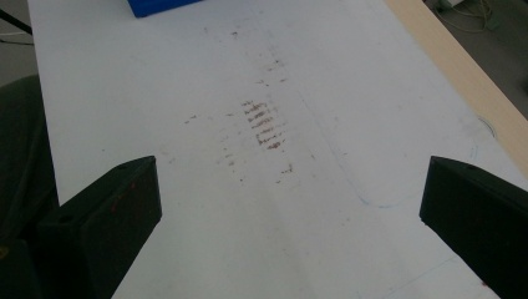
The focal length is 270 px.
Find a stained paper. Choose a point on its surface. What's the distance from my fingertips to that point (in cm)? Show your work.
Where the fingertips would meet: at (285, 165), depth ~ 11.2 cm
Stained paper: at (262, 206), depth ~ 29.4 cm
Forward = object depth - fingertip depth = 29.4 - 11.2 = 18.2 cm
Right of the fingertips ~ -1.0 cm
Down from the fingertips ~ 5.5 cm
Distance = sqrt(forward**2 + right**2 + down**2) = sqrt(18.2**2 + (-1.0)**2 + 5.5**2) = 19.0 cm
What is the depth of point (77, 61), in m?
0.35
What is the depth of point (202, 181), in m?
0.30
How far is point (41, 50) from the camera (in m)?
0.36
